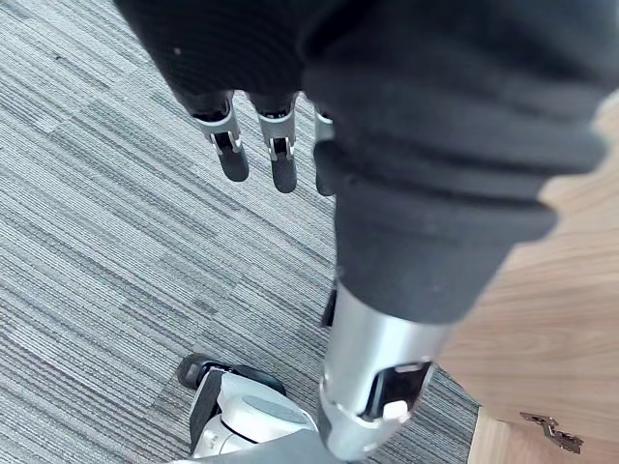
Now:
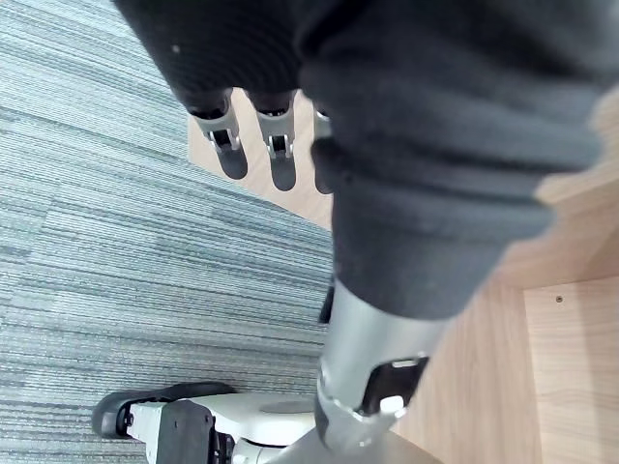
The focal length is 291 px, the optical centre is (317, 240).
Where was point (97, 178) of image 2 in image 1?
[274, 265]
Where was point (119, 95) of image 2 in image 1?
[305, 204]
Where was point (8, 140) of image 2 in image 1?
[228, 222]
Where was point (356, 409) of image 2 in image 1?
on the gripper
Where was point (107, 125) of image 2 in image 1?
[292, 225]
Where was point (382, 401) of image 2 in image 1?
on the gripper
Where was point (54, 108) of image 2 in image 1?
[262, 205]
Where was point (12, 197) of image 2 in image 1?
[218, 265]
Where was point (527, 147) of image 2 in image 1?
on the gripper
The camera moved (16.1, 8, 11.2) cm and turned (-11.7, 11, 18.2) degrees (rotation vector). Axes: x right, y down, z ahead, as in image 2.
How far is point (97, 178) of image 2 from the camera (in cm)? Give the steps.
Same point in image 1: (274, 265)
Lens distortion: small
With the camera's turn undone = (274, 265) rotated by (11.7, -11, -18.2) degrees = (216, 228)
Shift in x = 216 - 97 = 119 px
Pixels from centre = 216 - 317 = -101 px
Depth = (focal length * move right - pixels from centre * move ahead) / shift = (291 * 16.1 - (-101) * 11.2) / 119 = (4685.1 - (-1131.2)) / 119 = 5816.3 / 119 = 48.9 cm
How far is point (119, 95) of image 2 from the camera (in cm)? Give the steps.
Same point in image 1: (305, 204)
Lens distortion: small
With the camera's turn undone = (305, 204) rotated by (11.7, -11, -18.2) degrees = (225, 155)
Shift in x = 225 - 119 = 106 px
Pixels from centre = 225 - 317 = -92 px
Depth = (focal length * move right - pixels from centre * move ahead) / shift = (291 * 16.1 - (-92) * 11.2) / 106 = (4685.1 - (-1030.4)) / 106 = 5715.5 / 106 = 53.9 cm
